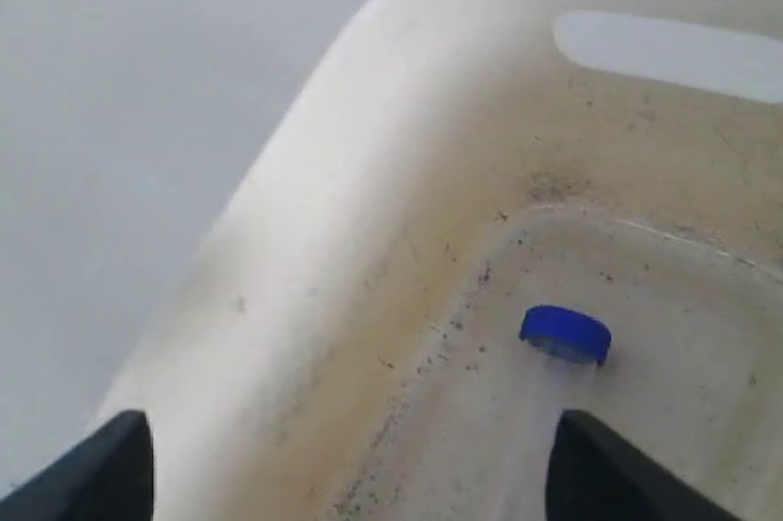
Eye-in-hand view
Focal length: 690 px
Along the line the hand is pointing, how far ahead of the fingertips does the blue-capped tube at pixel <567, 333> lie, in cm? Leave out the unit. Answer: 16.0
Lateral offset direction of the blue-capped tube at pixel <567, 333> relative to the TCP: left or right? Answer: right
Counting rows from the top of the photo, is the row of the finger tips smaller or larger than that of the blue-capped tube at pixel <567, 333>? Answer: larger
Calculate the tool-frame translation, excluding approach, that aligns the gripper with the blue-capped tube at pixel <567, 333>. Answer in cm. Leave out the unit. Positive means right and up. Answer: [8.9, -5.2]
